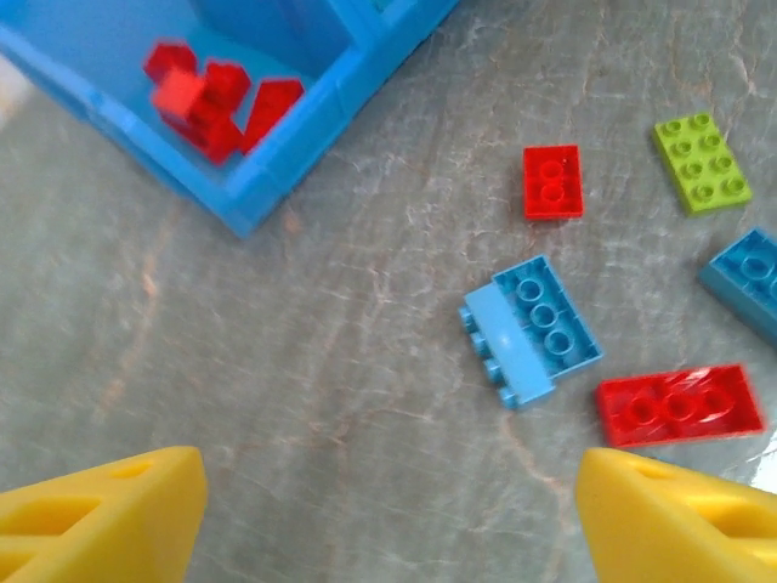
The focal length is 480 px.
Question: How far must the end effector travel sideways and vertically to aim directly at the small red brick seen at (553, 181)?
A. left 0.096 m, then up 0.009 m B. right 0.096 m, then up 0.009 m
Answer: B

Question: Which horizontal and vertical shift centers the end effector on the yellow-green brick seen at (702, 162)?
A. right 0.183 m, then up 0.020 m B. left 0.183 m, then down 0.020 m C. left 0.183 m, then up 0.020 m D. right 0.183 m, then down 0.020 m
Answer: A

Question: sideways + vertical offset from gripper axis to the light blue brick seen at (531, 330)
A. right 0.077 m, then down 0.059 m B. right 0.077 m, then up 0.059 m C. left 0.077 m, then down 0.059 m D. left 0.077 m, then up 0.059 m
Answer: A

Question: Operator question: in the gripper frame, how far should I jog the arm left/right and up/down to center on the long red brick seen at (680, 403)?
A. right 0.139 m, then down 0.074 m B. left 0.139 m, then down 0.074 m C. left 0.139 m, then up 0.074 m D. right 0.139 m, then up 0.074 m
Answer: A

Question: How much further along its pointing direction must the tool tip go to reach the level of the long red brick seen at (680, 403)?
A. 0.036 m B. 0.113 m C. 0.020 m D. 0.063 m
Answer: B

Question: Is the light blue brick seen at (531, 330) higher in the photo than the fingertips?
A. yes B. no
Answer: A

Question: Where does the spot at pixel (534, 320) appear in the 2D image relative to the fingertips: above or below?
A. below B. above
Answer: B

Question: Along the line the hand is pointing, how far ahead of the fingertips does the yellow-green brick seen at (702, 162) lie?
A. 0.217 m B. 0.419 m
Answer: A

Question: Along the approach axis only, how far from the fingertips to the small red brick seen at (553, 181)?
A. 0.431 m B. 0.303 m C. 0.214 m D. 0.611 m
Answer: C

